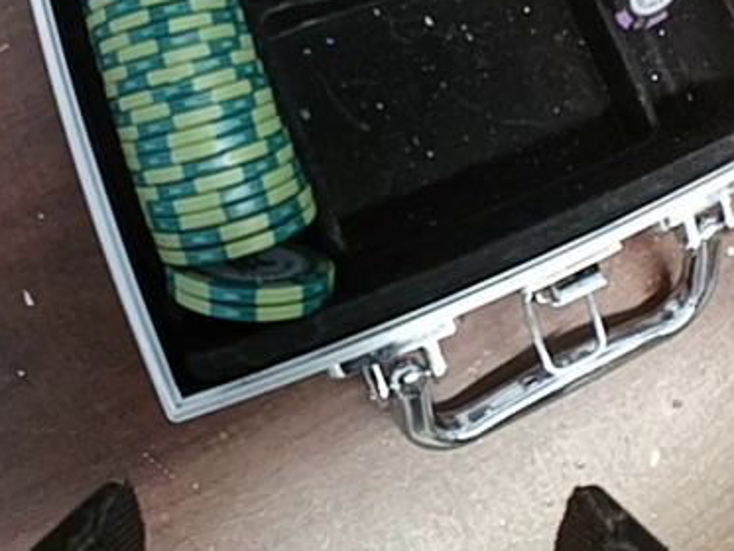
If the robot kept only the left half of the image, would the part of the case at (490, 134) still be visible?
no
If the gripper is at the image centre, which way, left or right, must it move in the image to reach the case at (490, 134)?
right
